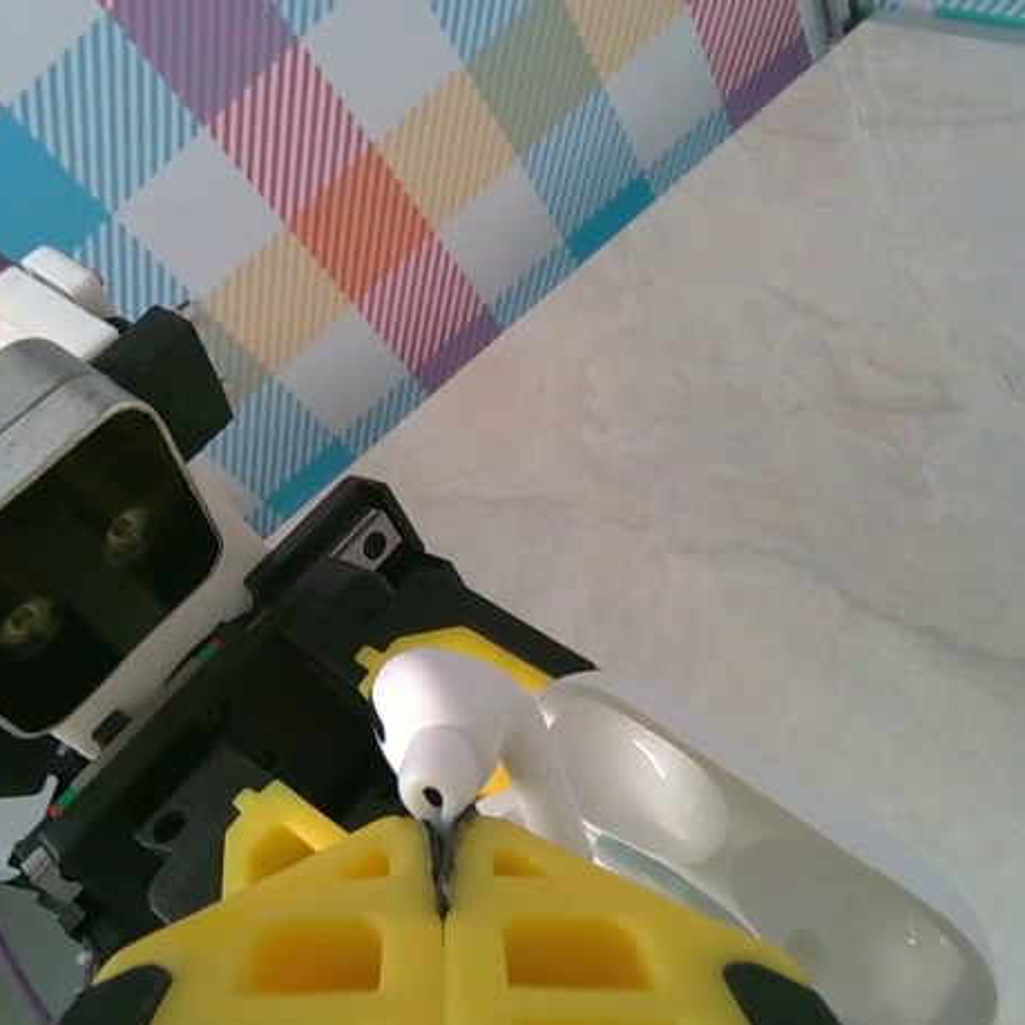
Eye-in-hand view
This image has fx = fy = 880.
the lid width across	1.8 cm
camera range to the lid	9.6 cm
